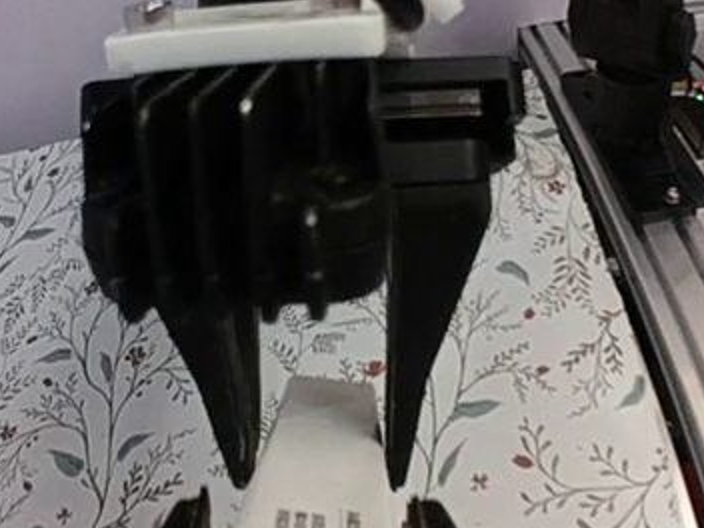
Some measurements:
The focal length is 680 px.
Pixel (545, 23) or pixel (697, 65): which one is farther away from the camera?
=> Pixel (545, 23).
For this image, determine the depth of pixel (639, 71).
=> Around 44.1 cm.
Does the gap between the lens and pixel (591, 43) exceed 60 cm? Answer yes or no.
=> No.
In terms of distance to the camera, which is greater: pixel (659, 261) or pixel (551, 519)?
=> Pixel (659, 261).
how far away is pixel (597, 37) from the camera in this shot
=> Around 43.1 cm.
